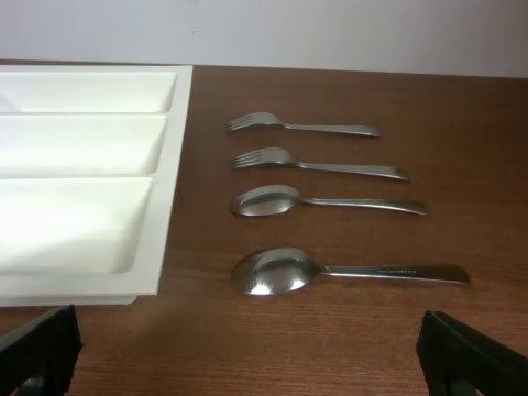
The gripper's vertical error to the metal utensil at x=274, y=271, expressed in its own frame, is 9.5 cm down.
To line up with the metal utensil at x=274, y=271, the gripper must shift right.
